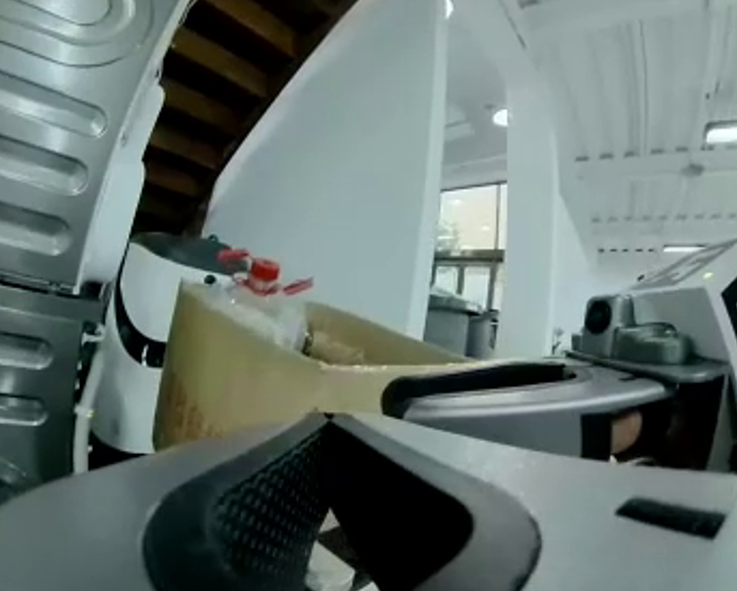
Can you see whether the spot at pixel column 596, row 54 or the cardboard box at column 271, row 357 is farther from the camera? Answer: spot at pixel column 596, row 54
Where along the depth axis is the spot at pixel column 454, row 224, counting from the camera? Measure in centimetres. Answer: 578
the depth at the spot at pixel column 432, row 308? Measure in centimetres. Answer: 124
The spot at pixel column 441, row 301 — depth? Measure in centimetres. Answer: 127
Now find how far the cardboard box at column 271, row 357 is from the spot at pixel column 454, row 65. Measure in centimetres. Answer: 293
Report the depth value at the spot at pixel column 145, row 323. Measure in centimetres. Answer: 100
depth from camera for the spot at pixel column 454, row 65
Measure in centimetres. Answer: 235
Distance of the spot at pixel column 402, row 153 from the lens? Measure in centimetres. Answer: 106
